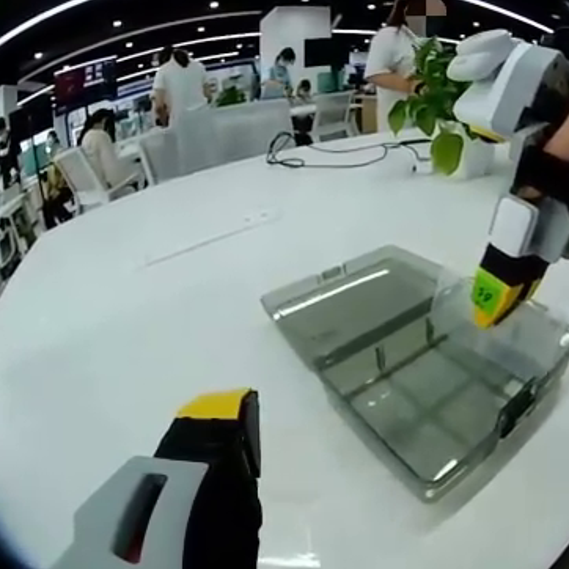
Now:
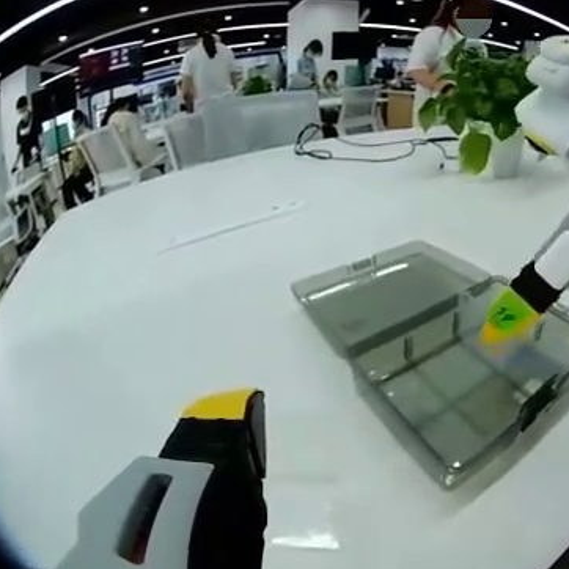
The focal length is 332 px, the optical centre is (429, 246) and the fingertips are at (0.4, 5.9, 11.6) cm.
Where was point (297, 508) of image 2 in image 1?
[277, 529]
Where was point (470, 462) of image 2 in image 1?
[451, 474]
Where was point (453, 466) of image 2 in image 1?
[432, 479]
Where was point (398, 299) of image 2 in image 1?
[369, 307]
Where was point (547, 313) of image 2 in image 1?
[525, 310]
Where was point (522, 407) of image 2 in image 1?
[501, 413]
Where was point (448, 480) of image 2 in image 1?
[429, 493]
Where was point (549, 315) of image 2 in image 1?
[527, 313]
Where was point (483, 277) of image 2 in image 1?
[454, 280]
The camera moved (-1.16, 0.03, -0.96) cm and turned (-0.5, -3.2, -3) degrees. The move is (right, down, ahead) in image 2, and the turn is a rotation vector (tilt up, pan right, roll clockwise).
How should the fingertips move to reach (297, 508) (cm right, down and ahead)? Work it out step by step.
Same point in image 1: (277, 529)
Lens distortion: too large to triangulate
Depth: about 14.7 cm
Right of the camera: about -8.3 cm
Down from the camera: about 16.4 cm
Offset = (right, down, depth) - fingertips = (-8.3, 16.4, 14.7) - (0.4, 5.9, 11.6) = (-8.7, 10.5, 3.1) cm
If I closed now, would that point be between the fingertips? no
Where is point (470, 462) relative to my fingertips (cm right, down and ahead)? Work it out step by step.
Same point in image 1: (451, 474)
Lens distortion: too large to triangulate
Depth: about 15.3 cm
Right of the camera: about 2.3 cm
Down from the camera: about 11.8 cm
Offset = (right, down, depth) - fingertips = (2.3, 11.8, 15.3) - (0.4, 5.9, 11.6) = (1.9, 5.9, 3.7) cm
If I closed now, would that point be between the fingertips? no
